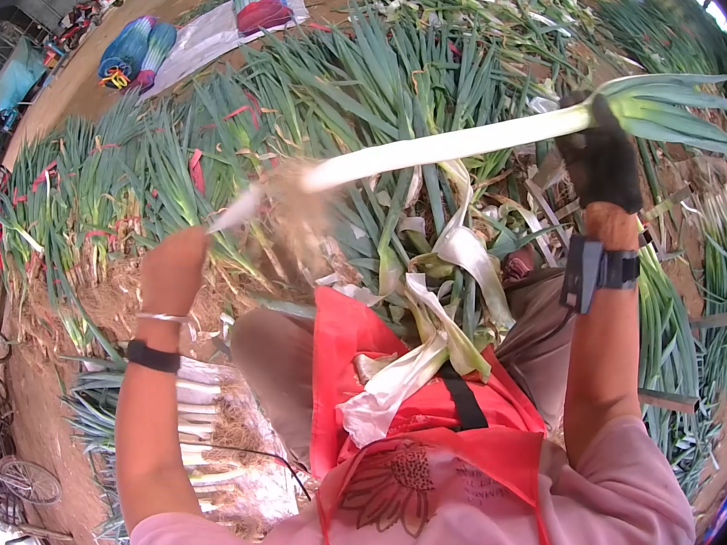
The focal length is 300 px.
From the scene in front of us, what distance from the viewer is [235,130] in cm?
90.6

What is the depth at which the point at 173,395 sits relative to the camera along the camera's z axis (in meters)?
0.25

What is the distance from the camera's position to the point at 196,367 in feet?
2.89

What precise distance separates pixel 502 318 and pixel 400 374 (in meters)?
0.35

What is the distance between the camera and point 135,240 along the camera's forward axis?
82.5 cm

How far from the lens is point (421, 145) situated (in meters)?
0.24

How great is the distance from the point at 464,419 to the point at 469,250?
37.6 cm

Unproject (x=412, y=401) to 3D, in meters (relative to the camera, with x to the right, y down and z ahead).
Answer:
(0.071, 0.181, 0.392)

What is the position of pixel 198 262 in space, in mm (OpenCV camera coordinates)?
(-191, -11, 311)

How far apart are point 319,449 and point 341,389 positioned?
100 millimetres

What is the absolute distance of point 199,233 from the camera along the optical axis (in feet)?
1.02

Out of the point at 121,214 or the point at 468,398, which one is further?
the point at 121,214

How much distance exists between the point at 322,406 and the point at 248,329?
6.45 inches

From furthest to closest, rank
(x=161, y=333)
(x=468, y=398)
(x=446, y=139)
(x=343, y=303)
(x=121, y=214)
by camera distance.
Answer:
(x=121, y=214) → (x=343, y=303) → (x=468, y=398) → (x=161, y=333) → (x=446, y=139)

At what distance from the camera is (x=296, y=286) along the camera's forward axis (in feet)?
2.75

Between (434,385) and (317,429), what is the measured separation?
0.632 feet

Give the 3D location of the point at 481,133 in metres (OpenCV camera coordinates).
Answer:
(0.104, -0.119, 0.225)

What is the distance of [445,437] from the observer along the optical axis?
214 millimetres

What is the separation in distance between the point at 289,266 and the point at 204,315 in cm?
35.3

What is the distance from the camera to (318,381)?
384 mm

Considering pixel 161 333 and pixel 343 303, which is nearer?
pixel 161 333

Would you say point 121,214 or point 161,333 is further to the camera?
point 121,214

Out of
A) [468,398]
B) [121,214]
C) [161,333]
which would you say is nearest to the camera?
[161,333]
